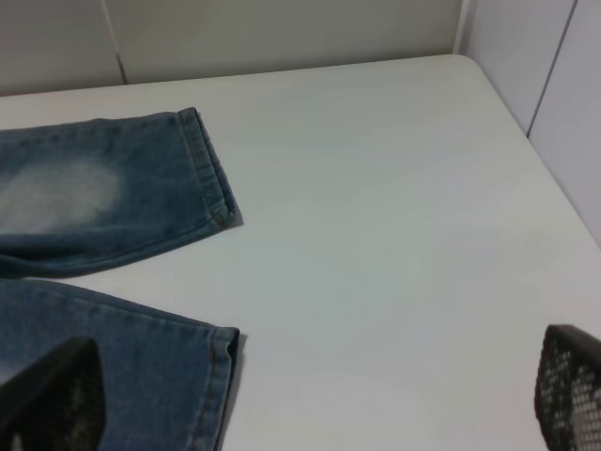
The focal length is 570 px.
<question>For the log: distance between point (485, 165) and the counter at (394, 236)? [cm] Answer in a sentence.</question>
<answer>The distance separating point (485, 165) and the counter at (394, 236) is roughly 13.6 centimetres.</answer>
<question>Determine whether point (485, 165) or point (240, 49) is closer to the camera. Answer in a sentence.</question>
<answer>In the comparison between point (485, 165) and point (240, 49), the closer to the camera is point (485, 165).</answer>
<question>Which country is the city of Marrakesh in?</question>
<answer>Marrakesh is in Morocco.</answer>
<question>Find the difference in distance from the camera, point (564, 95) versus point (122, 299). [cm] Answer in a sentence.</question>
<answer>The depth of point (564, 95) exceeds that of point (122, 299) by 7.7 centimetres.</answer>
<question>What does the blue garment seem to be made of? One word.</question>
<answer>Denim</answer>
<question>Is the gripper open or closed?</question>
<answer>The gripper is open.</answer>
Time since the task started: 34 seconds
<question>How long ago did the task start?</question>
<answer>34 seconds ago</answer>
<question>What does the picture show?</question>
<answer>A pair of dark blue denim legs, from jeans or shorts, lies on a plain white surface, with dark gripper fingers at the bottom corners.</answer>
